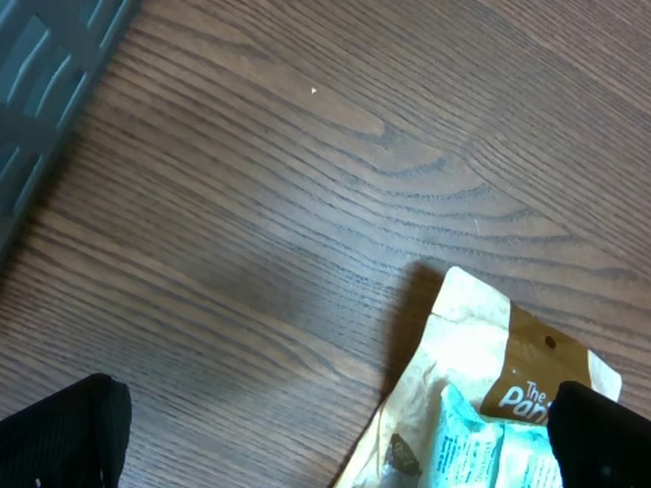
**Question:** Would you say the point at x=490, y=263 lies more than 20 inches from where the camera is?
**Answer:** no

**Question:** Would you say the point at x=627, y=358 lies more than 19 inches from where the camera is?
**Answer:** no

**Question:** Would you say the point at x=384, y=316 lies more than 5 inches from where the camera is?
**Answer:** yes

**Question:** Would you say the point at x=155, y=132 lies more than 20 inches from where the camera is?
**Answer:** no

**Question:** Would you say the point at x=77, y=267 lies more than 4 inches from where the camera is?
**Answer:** yes

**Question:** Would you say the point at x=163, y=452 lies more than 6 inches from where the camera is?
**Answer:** yes

